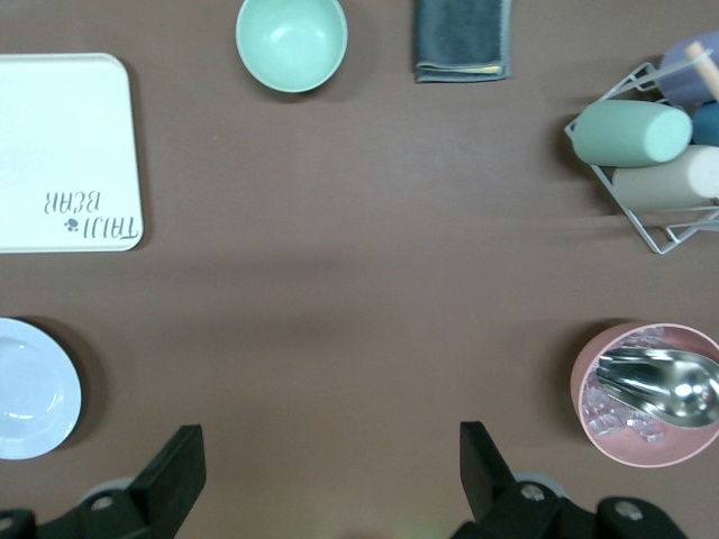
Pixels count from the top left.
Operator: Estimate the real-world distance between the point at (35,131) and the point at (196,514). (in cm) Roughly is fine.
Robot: 63 cm
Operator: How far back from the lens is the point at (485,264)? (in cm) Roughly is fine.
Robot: 62 cm
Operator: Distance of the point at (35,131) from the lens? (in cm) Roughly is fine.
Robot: 60 cm
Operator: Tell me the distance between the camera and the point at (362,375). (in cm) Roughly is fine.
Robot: 65 cm
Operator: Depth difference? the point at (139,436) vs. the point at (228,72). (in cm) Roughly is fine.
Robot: 9 cm
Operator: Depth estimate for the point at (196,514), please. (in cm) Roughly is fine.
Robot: 70 cm
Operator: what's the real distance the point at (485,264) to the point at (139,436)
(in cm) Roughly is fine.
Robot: 59 cm
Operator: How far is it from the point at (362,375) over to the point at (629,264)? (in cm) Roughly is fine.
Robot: 42 cm
